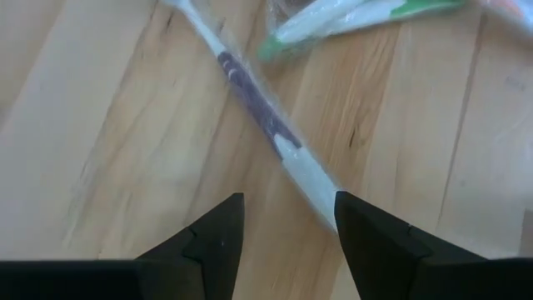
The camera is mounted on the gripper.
(1) What up/down adjustment of the end effector, in its own frame, centers it on the toothbrush at (302, 167) in m?
Solution: Up by 0.004 meters
(2) Quick one: lateral offset from the jaws to the toothbrush at (302, 167) in m?
Solution: Right by 0.007 meters
(3) Find the distance between the toothbrush at (302, 167) and the camera. (Unit: m)
Solution: 0.131 meters
